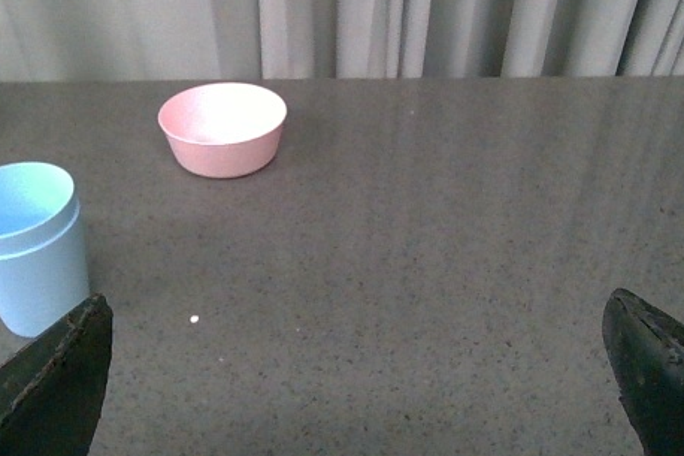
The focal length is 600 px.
- Can you tell me the distance from the gripper's fingers to the cup at column 23, row 205? Tell me briefly.
- 14.2 inches from the fingertips.
